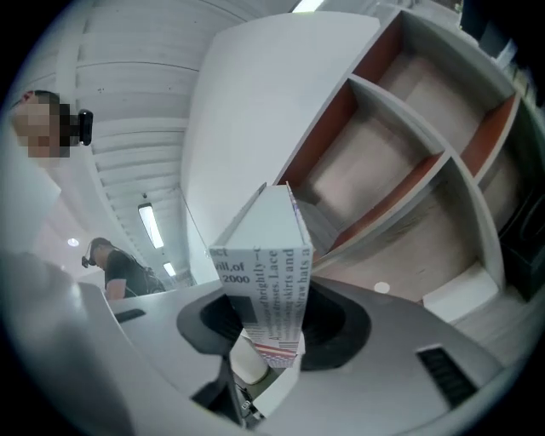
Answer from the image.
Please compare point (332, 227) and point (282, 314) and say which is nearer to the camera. point (282, 314)
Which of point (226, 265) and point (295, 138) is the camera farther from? point (295, 138)
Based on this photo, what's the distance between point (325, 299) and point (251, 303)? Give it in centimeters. around 4.6 centimeters
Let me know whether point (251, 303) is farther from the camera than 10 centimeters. no
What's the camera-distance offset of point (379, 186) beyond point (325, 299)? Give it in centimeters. around 21.2 centimeters
